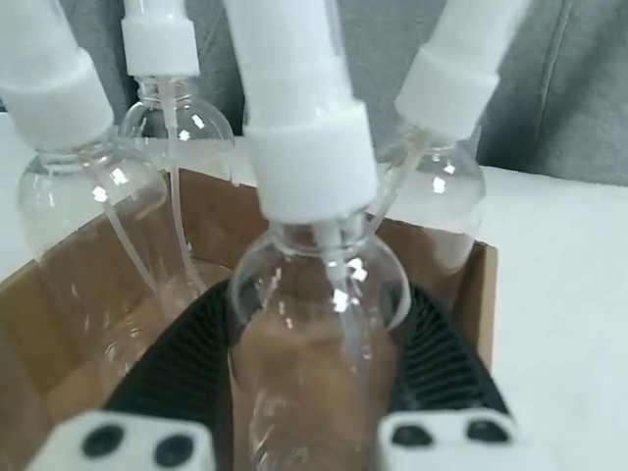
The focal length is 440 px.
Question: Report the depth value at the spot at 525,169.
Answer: 32 centimetres

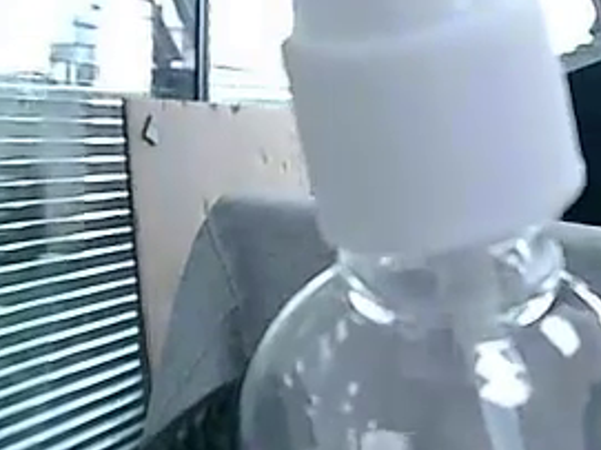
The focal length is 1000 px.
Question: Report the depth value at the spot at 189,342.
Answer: 56 centimetres

